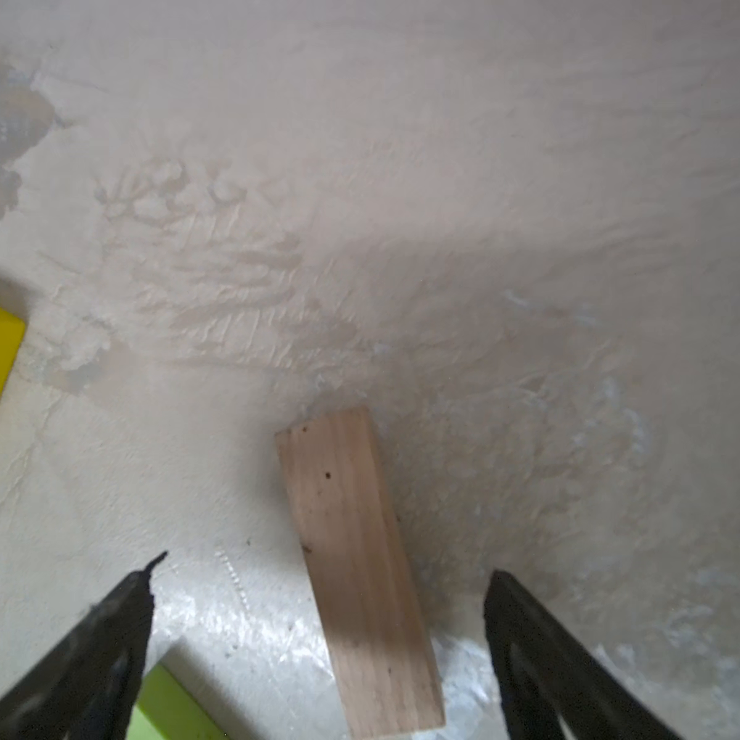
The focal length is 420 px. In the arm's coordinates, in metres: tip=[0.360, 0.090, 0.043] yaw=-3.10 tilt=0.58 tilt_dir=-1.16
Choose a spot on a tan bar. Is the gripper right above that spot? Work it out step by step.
Tan bar: pixel (359, 563)
Where the gripper would land: (325, 581)
Offset right in the picture: about 0.008 m
Offset up in the picture: about 0.005 m
Picture right, in the arm's axes = (cos(yaw), sin(yaw)) = (cos(-3.10), sin(-3.10)) = (-0.999, -0.042)
Picture up, in the arm's axes = (-sin(yaw), cos(yaw)) = (0.042, -0.999)
Move = offset right * picture right + offset up * picture up = 0.008 * (-0.999, -0.042) + 0.005 * (0.042, -0.999) = (-0.008, -0.005) m
Goal = tip + move = (0.360, 0.090) + (-0.008, -0.005) = (0.352, 0.085) m
Distance to move = sqrt((-0.008)^2 + (-0.005)^2) = 0.009 m
Lined up (within 0.02 m)? 0.009 < 0.02, so yes
